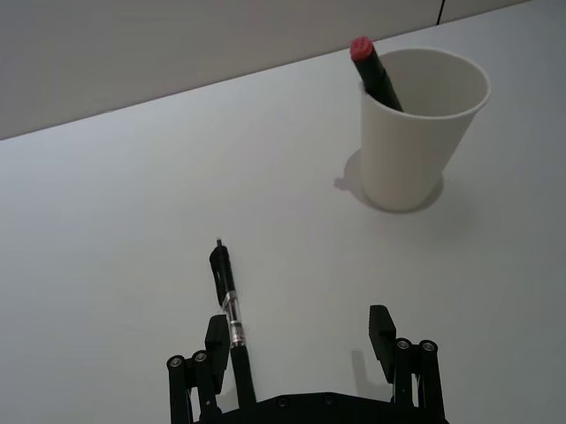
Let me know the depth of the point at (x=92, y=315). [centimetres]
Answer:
roughly 25.9 cm
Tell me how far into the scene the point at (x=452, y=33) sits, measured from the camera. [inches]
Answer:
roughly 19.7 in
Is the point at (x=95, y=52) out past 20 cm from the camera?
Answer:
yep
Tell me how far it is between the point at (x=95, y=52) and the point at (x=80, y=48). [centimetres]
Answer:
roughly 1.4 cm
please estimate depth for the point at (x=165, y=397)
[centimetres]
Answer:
roughly 22.5 cm
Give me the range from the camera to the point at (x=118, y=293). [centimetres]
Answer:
roughly 26.9 cm
